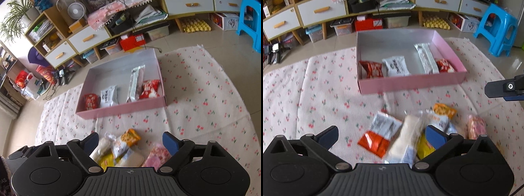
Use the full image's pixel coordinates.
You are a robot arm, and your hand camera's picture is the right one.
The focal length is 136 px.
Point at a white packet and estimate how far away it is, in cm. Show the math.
Pixel: (397, 66)
Edges: (386, 69), (406, 64)
Size in pixels = sqrt((406 - 386)**2 + (69 - 64)**2) = 21 px
Actual size ~ 4.8 cm
Depth = focal length * actual size / size in pixels = 136 * 4.8 / 21 = 31.1 cm
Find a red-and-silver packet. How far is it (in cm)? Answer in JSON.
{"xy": [381, 135], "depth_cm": 21.9}
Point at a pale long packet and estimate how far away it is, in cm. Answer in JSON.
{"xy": [408, 135], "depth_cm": 20.5}
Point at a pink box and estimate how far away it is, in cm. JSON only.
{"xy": [412, 81], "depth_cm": 26.9}
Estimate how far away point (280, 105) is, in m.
0.271
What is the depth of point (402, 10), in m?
0.920
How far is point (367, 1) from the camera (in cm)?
80.7
